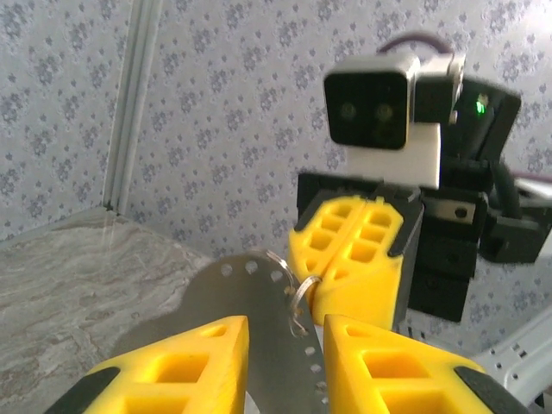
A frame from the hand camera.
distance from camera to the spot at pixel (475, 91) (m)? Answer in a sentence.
From the viewpoint of this photo, the spot at pixel (475, 91) is 0.212 m away.

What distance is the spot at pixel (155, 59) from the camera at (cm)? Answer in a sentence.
The depth of the spot at pixel (155, 59) is 74.3 cm.

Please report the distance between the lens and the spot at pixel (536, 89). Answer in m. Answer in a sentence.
The spot at pixel (536, 89) is at a depth of 0.585 m.

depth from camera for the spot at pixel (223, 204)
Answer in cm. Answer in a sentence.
From where the picture was taken, the spot at pixel (223, 204) is about 80.0 cm away.

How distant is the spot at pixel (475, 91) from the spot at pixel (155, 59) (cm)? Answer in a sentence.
The segment joining the spot at pixel (155, 59) and the spot at pixel (475, 91) has a length of 71.1 cm.

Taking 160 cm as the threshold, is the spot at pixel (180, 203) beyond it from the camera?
nope

